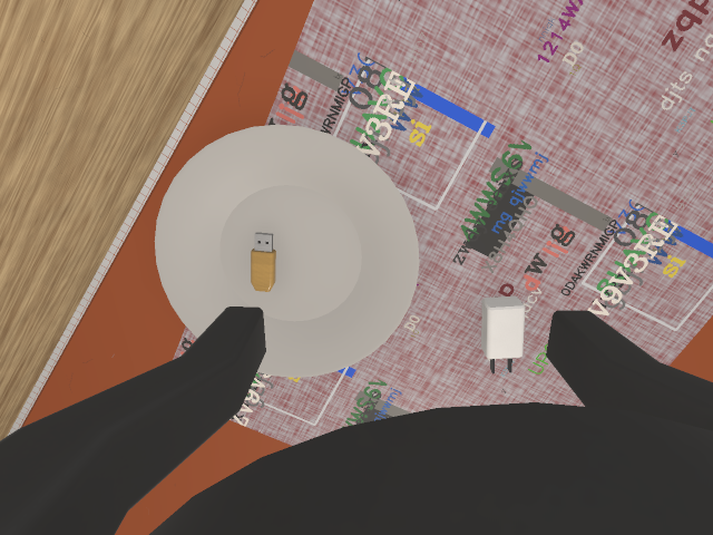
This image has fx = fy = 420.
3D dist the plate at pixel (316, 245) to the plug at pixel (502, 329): 14.3 cm
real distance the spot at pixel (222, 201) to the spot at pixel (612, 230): 26.6 cm
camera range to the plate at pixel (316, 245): 29.8 cm
